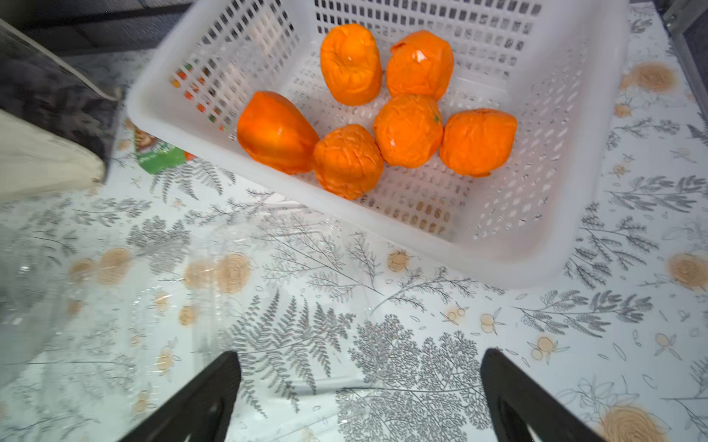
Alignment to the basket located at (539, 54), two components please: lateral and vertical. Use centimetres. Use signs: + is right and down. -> [+18.0, -11.8]
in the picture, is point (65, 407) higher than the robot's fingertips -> no
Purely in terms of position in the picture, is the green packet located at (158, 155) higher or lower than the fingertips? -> higher
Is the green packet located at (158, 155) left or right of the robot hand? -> left
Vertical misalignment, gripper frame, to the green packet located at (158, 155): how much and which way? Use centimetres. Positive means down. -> -1.8
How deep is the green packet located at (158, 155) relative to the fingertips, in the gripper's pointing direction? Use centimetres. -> 25.5
